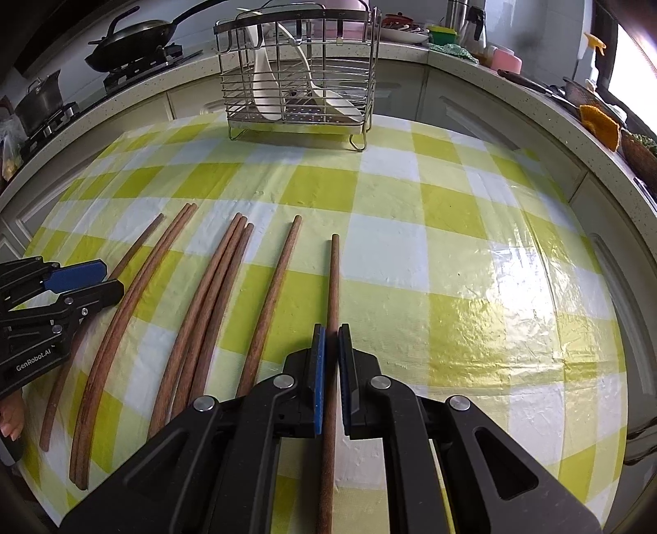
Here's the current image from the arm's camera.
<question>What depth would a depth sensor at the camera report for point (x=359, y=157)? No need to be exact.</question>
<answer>233 mm</answer>
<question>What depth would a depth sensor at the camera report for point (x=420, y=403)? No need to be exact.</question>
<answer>67 mm</answer>
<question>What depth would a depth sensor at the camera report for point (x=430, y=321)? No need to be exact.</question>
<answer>138 mm</answer>
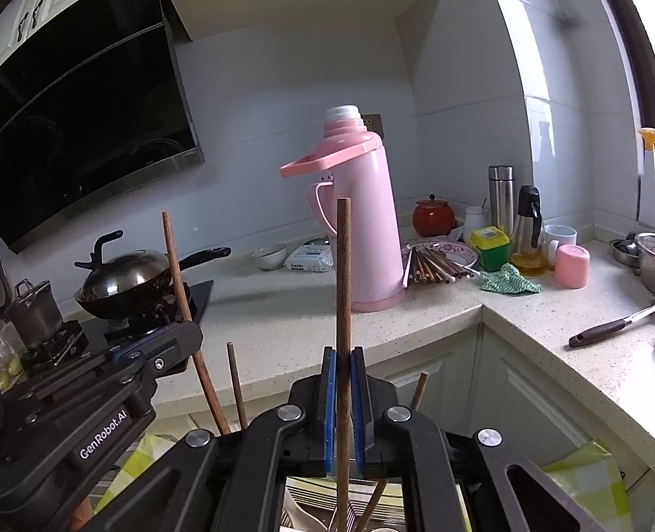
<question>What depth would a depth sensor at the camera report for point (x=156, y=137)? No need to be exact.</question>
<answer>656 mm</answer>
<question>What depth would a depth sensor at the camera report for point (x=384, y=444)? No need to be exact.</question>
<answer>67 mm</answer>
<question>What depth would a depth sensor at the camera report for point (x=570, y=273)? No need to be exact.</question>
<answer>433 mm</answer>
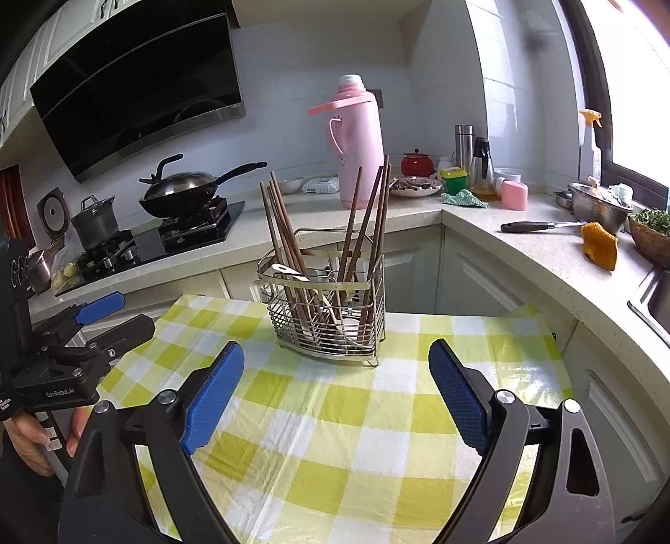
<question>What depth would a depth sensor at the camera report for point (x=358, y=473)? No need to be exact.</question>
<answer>217 mm</answer>
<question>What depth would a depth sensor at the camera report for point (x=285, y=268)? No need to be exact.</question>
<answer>305 mm</answer>
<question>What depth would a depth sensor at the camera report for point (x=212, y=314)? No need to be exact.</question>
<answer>505 mm</answer>
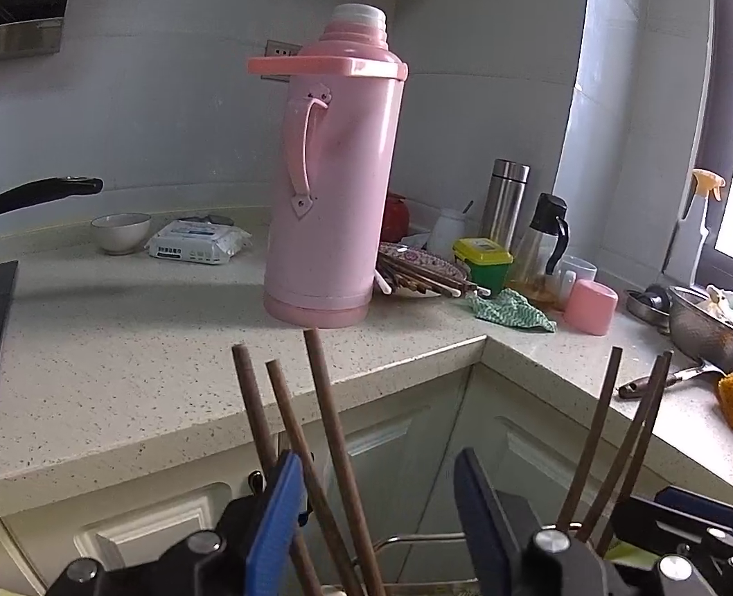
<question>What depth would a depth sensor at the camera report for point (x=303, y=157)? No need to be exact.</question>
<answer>397 mm</answer>
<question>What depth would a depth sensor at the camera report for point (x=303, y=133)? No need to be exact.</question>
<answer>378 mm</answer>
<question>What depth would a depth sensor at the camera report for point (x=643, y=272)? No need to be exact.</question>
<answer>865 mm</answer>
